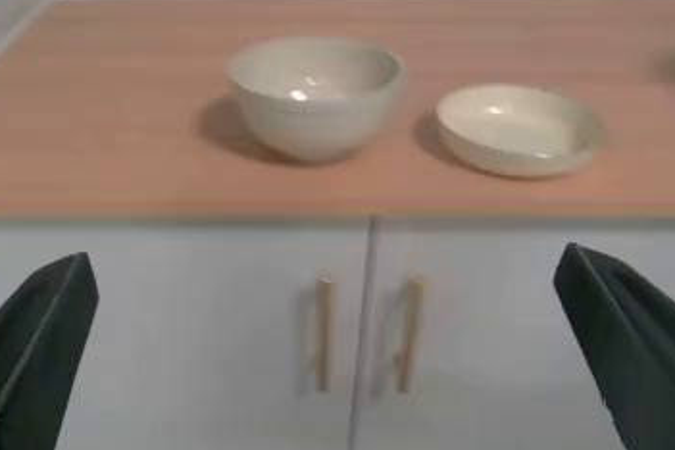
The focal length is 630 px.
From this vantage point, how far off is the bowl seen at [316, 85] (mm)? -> About 568 millimeters.
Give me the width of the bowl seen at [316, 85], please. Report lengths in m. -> About 0.119 meters.
